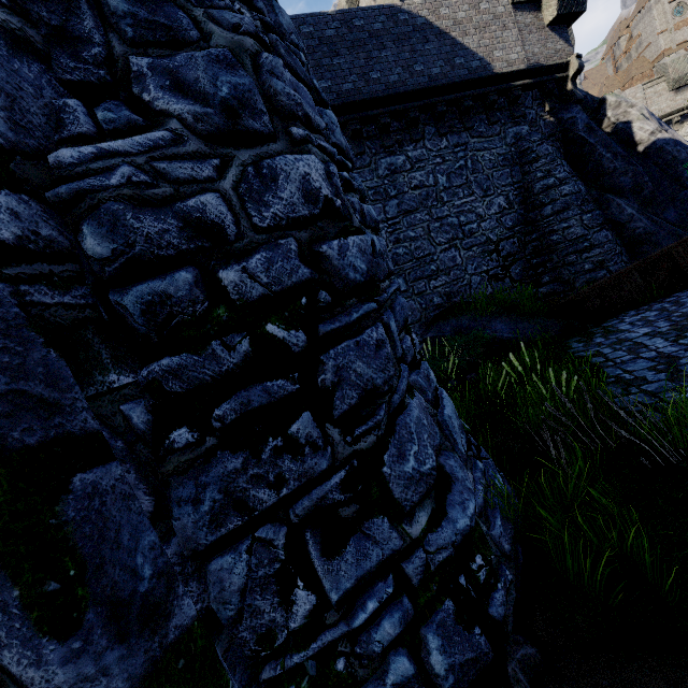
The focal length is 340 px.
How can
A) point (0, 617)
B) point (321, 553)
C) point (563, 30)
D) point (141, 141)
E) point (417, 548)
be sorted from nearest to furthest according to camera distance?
point (0, 617)
point (141, 141)
point (321, 553)
point (417, 548)
point (563, 30)

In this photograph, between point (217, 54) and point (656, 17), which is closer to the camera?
point (217, 54)

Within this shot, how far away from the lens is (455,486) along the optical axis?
2.70 meters

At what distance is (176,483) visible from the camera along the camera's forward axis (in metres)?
1.63

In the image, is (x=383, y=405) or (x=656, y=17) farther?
(x=656, y=17)

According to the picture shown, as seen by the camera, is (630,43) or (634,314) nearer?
(634,314)

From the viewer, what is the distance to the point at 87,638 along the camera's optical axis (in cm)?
101

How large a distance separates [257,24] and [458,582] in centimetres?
405

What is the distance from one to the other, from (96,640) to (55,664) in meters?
0.10

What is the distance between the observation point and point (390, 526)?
6.94ft

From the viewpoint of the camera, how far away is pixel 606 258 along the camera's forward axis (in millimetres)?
10891

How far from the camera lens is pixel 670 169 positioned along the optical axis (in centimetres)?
1196

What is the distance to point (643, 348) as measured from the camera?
615 cm

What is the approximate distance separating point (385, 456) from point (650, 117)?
683 inches

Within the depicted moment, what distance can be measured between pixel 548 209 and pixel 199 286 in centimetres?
1298

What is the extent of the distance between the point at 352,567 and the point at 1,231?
2.27 m

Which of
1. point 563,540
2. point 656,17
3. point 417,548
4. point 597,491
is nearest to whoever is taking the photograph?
point 417,548

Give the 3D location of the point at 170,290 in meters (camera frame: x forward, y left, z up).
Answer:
(1.71, 0.86, 0.26)

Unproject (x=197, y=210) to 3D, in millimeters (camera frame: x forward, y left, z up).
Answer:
(1762, 751, 685)

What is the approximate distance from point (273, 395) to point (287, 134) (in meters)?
1.66

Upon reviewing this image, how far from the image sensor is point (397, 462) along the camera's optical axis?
224 centimetres

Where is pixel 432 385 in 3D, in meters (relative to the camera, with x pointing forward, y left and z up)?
(3.66, -0.94, -0.44)

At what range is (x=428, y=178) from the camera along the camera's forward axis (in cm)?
1103
